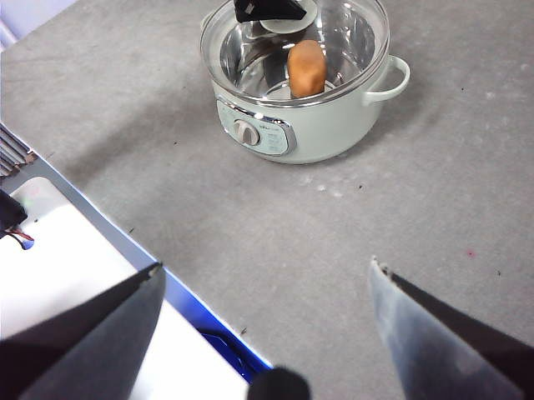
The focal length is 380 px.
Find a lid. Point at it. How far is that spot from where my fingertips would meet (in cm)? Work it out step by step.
Where the fingertips would meet: pixel (273, 271), depth ~ 13.4 cm
Lid: pixel (244, 54), depth ~ 55.7 cm
Forward = object depth - fingertip depth = 55.7 - 13.4 = 42.3 cm
Right of the fingertips ~ -4.4 cm
Down from the fingertips ~ -23.9 cm
Total distance = sqrt(forward**2 + right**2 + down**2) = sqrt(42.3**2 + (-4.4)**2 + (-23.9)**2) = 48.8 cm
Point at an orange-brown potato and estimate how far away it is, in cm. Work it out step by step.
Position in the image: (306, 62)
Edges: (287, 70), (326, 66)
Size in pixels = sqrt((326 - 287)**2 + (70 - 66)**2) = 39 px
Physical size ~ 5.3 cm
Distance = focal length * physical size / size in pixels = 380 * 5.3 / 39 = 51.6 cm
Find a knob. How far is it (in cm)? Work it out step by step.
Position in the image: (247, 133)
Edges: (236, 132), (258, 132)
Size in pixels = 258 - 236 = 22 px
Physical size ~ 2.9 cm
Distance = focal length * physical size / size in pixels = 380 * 2.9 / 22 = 50.1 cm
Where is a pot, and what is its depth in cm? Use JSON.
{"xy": [282, 128], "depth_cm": 45.8}
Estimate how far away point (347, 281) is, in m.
0.46
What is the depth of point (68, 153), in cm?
61.5
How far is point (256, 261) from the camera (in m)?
0.49
